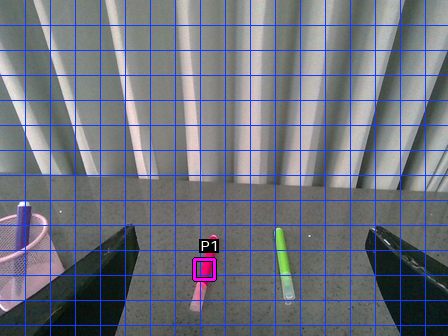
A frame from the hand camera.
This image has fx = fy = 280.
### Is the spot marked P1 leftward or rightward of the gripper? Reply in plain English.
Left, that's it.

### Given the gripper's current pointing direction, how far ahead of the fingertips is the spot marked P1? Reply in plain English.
Approx. 20.7 centimeters.

